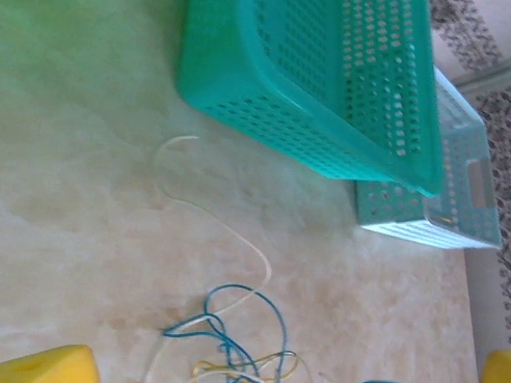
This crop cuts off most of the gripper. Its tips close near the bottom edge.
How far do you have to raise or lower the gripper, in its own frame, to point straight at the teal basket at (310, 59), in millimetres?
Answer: up 35 millimetres
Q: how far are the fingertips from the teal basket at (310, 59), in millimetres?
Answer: 391 millimetres
